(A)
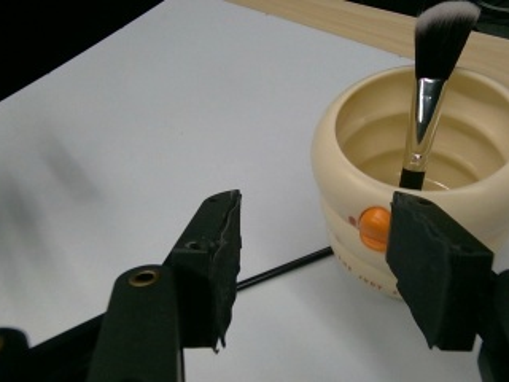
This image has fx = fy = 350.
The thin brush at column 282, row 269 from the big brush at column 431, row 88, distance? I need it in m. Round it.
~0.14 m.
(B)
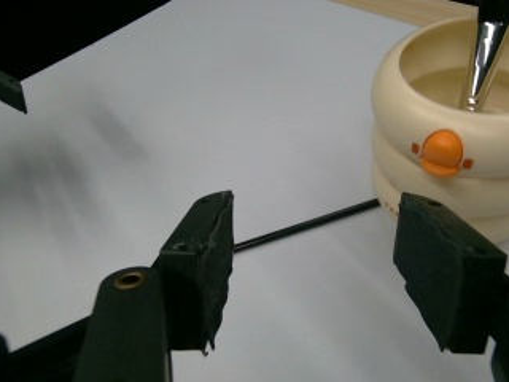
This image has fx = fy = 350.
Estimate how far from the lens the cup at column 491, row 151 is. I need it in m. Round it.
~0.13 m.
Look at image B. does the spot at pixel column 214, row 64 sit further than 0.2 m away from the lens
Yes.
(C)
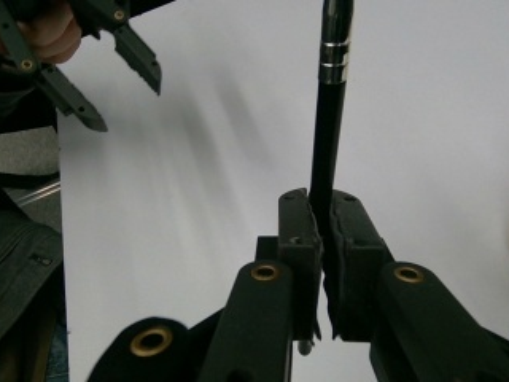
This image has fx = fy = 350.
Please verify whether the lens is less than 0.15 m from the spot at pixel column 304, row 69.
No.
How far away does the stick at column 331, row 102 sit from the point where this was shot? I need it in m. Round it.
~0.08 m.
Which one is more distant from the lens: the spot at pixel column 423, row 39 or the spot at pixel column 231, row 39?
The spot at pixel column 231, row 39.
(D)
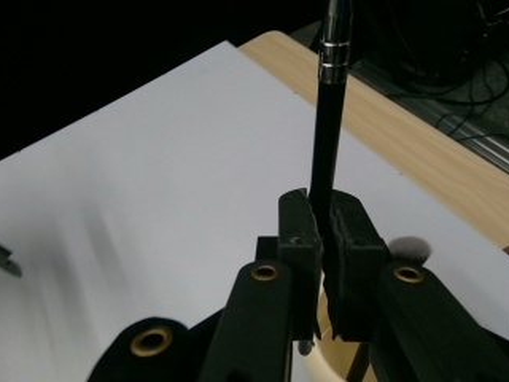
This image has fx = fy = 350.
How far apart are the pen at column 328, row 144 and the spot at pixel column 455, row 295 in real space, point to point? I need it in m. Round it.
~0.29 m.
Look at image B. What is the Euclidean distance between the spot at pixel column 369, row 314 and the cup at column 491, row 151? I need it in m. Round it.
~0.11 m.
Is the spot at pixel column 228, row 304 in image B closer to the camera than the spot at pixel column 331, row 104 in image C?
No.
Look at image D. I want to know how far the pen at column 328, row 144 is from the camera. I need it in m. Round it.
~0.09 m.
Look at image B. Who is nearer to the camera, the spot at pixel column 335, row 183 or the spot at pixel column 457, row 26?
The spot at pixel column 457, row 26.
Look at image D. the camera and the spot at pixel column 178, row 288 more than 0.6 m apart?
No.
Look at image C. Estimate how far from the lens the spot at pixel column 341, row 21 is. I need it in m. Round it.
~0.07 m.
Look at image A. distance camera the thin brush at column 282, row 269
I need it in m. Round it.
~0.23 m.
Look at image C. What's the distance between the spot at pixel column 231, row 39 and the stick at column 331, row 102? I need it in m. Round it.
~0.38 m.
